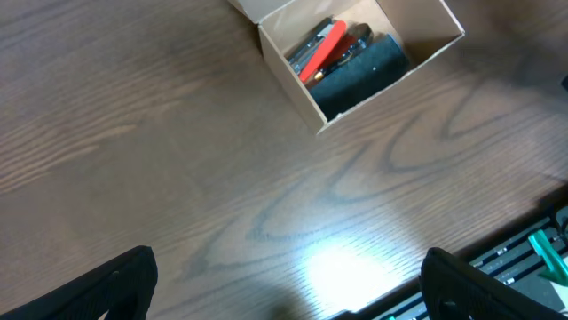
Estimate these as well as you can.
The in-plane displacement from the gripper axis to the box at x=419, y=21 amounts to 17.0cm to the right and 7.0cm up.
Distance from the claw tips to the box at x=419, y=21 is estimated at 38.4cm.
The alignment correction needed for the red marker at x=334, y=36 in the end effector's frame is 6.6cm to the right and 5.0cm up.
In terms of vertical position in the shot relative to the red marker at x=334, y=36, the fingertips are further down.
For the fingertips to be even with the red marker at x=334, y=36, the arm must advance 36.0cm.
